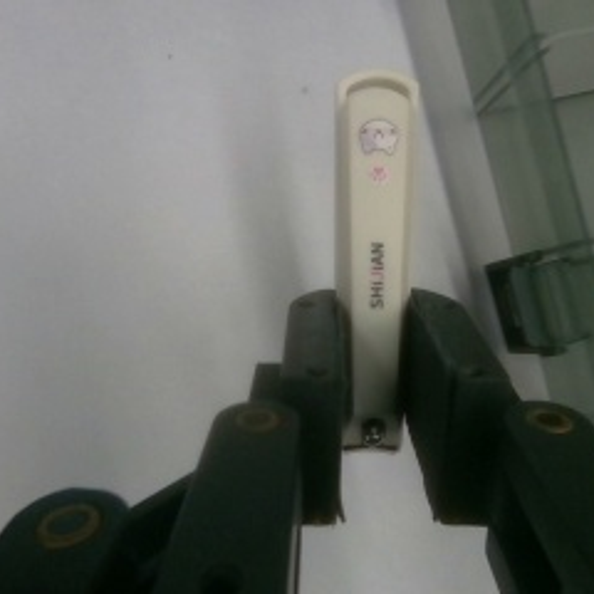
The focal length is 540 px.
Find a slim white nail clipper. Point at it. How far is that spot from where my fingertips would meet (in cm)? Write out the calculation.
Where the fingertips would meet: pixel (363, 328), depth ≈ 11.2 cm
Slim white nail clipper: pixel (377, 95), depth ≈ 8.0 cm
Forward = object depth − fingertip depth = 8.0 − 11.2 = -3.2 cm
Right of the fingertips ≈ 0.0 cm
Down from the fingertips ≈ -3.6 cm
Total distance = √(forward² + right² + down²) = √((-3.2)² + 0.0² + (-3.6)²) = 4.8 cm
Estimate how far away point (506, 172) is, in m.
0.150
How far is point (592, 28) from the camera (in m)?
0.123
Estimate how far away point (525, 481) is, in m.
0.061
